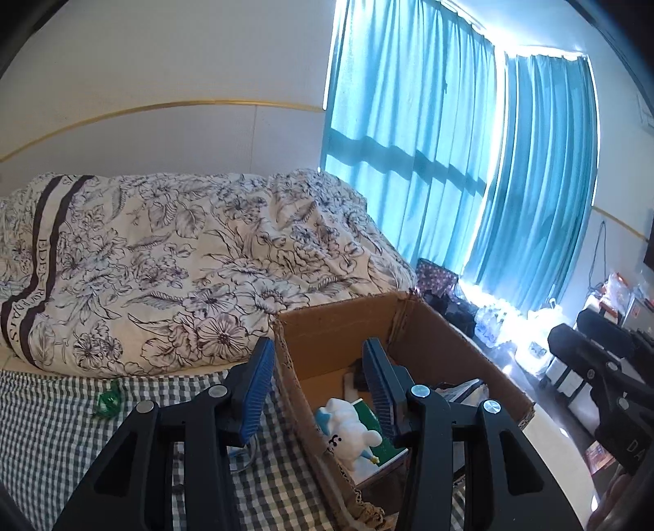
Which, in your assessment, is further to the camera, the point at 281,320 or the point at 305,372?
the point at 305,372

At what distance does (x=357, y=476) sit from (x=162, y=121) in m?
1.264

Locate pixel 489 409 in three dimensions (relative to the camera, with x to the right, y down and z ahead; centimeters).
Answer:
(5.8, 4.3, 6.2)

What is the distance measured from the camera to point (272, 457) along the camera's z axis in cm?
26.9

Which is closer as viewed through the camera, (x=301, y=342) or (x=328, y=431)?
(x=328, y=431)

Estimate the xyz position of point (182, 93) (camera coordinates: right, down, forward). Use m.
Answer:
(-0.578, -0.805, 0.747)

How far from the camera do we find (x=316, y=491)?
0.232m

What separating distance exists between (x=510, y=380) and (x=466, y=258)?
2.152 meters

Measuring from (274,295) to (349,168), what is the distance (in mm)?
1073

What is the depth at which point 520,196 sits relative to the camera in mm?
1454

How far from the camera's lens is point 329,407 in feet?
0.728

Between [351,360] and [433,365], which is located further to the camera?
[351,360]

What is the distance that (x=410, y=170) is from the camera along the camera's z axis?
138.6 centimetres

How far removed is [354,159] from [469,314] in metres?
1.311

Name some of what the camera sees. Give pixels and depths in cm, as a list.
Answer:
- glossy white plastic toy [351, 428]: 19.9 cm

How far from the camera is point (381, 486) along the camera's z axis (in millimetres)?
232

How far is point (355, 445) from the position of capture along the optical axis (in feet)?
0.621

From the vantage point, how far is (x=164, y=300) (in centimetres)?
40.4
